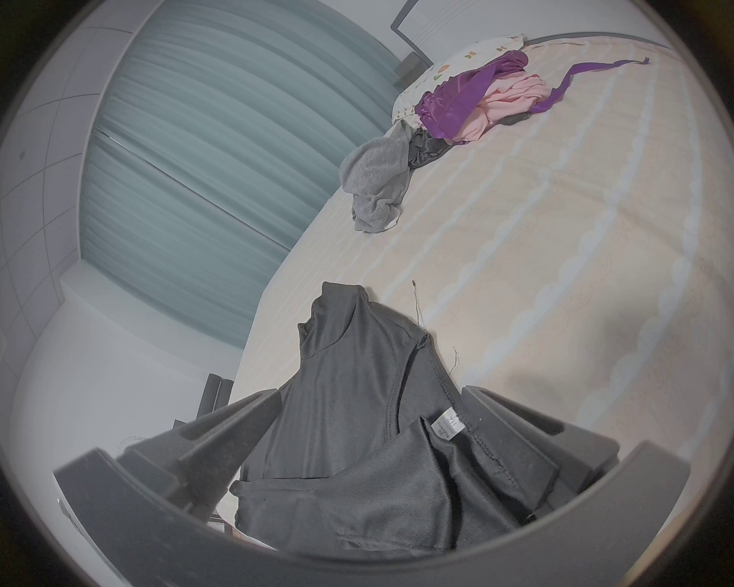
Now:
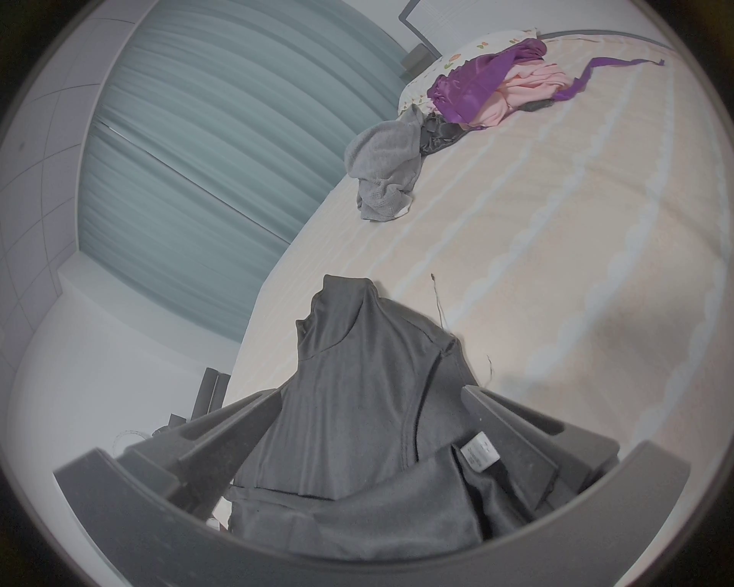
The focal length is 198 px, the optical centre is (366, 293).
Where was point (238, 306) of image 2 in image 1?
[240, 312]
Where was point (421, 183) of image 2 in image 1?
[409, 197]
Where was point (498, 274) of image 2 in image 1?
[465, 280]
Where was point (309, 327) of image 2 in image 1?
[309, 329]
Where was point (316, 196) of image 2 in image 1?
[314, 204]
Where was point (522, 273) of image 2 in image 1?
[484, 278]
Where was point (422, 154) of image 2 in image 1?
[411, 168]
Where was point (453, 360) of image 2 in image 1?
[426, 351]
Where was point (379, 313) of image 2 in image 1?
[369, 315]
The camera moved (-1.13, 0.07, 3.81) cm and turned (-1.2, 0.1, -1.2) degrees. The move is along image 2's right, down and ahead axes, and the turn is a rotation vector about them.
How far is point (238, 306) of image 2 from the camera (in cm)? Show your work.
Match in image 1: (240, 312)
Lens distortion: too large to triangulate
Depth by eye: about 193.0 cm
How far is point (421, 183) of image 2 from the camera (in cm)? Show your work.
Match in image 1: (409, 197)
Lens distortion: too large to triangulate
Depth by eye: about 31.5 cm
